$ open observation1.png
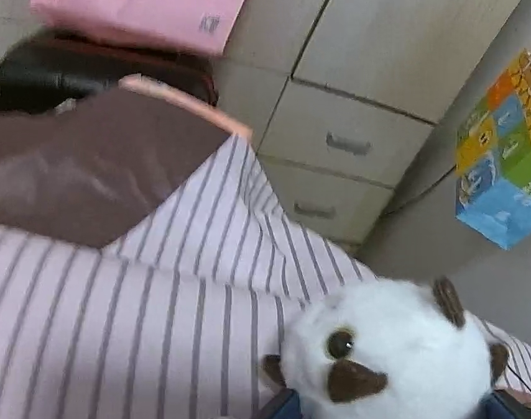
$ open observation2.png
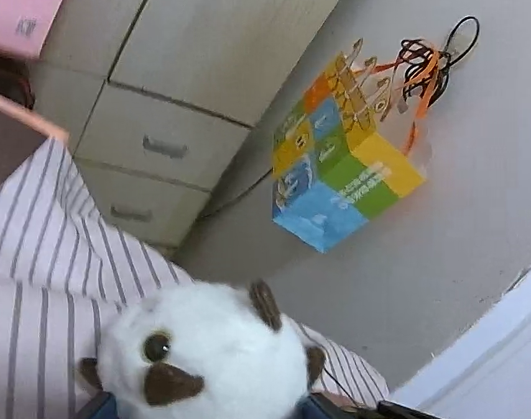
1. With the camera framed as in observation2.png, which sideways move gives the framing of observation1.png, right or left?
left
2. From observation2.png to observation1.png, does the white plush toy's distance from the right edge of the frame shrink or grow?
shrink
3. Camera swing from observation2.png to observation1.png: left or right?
left
